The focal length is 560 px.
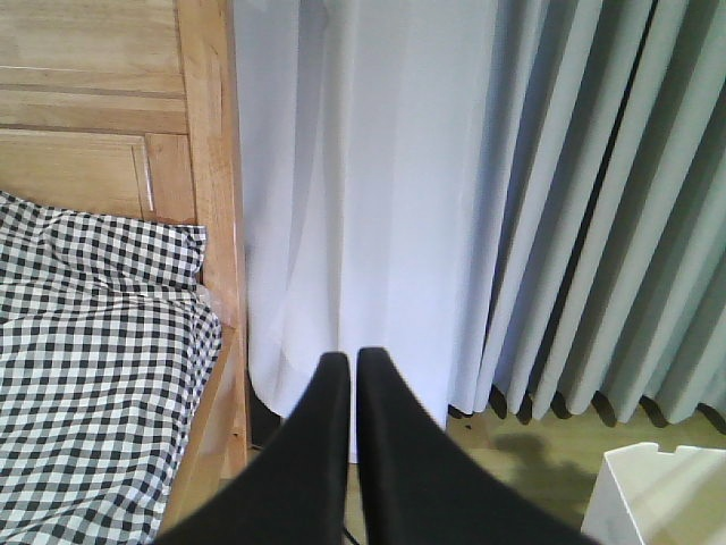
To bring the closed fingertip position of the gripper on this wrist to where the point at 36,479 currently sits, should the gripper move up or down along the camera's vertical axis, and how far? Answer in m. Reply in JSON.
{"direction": "down", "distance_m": 0.196}

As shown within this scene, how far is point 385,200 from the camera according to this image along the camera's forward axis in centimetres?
97.6

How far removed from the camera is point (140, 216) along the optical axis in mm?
899

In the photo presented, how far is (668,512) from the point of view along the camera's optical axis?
779mm

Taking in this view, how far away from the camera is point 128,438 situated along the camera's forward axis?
61.3cm

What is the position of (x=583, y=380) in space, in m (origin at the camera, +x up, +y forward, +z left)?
(-0.305, 1.325, -0.540)

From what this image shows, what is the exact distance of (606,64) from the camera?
979 mm

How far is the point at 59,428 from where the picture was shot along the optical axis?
2.020 ft

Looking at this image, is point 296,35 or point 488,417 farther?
point 488,417

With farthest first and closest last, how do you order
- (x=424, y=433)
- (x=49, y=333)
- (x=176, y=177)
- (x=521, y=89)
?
1. (x=521, y=89)
2. (x=176, y=177)
3. (x=49, y=333)
4. (x=424, y=433)

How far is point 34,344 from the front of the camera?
674 millimetres

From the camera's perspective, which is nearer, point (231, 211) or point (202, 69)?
point (202, 69)

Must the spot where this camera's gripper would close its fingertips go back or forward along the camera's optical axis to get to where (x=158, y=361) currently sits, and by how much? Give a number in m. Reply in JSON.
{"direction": "forward", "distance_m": 0.570}

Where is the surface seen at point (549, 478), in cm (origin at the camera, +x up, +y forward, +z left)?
(-50.2, 125.1, -43.4)

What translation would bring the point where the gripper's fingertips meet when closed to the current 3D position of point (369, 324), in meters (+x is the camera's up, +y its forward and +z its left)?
(-0.107, 0.920, -0.032)

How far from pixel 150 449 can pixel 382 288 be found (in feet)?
1.728

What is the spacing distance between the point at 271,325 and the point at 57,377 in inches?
18.47

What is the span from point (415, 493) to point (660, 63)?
1.077 metres

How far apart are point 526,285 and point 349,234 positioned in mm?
478

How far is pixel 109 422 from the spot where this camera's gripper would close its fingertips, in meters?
0.593

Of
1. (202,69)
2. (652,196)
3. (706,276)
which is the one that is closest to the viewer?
(202,69)

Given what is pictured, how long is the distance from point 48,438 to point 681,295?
3.844 ft

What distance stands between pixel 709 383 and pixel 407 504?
1600 mm

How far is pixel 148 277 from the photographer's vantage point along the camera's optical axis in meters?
0.866

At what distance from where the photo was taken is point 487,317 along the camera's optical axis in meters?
1.212

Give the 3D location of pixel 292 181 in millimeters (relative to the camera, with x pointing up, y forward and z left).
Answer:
(121, 992, 105)

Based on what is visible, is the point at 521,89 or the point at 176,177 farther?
the point at 521,89
